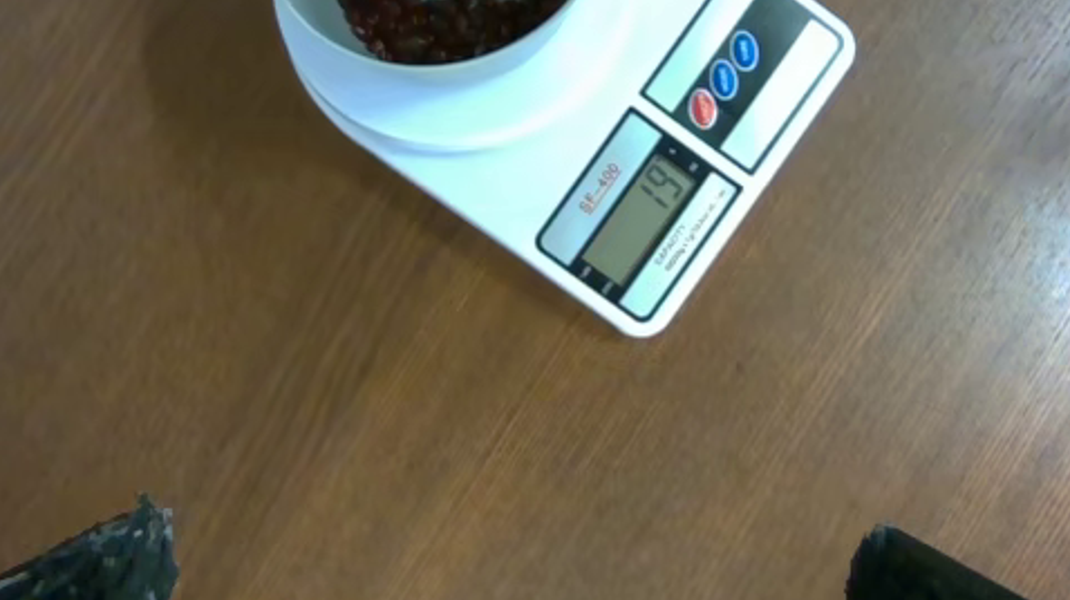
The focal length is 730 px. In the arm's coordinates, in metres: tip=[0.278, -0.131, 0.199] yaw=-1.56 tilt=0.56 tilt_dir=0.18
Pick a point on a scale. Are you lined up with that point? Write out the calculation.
Scale: at (603, 153)
Where the gripper would land: (572, 434)
Gap right in the image ≈ 0.013 m
Gap up in the image ≈ 0.112 m
Image right, in the arm's axes = (cos(yaw), sin(yaw)) = (cos(-1.56), sin(-1.56)) = (0.011, -1.000)
Image up, in the arm's axes = (-sin(yaw), cos(yaw)) = (1.000, 0.011)
Move = gap right * image right + gap up * image up = 0.013 * (0.011, -1.000) + 0.112 * (1.000, 0.011) = (0.112, -0.012) m
Target = tip + move = (0.278, -0.131) + (0.112, -0.012) = (0.390, -0.143) m
Distance to move = sqrt(0.112^2 + (-0.012)^2) = 0.113 m
Lined up (within 0.02 m)? 0.113 >= 0.02, so no
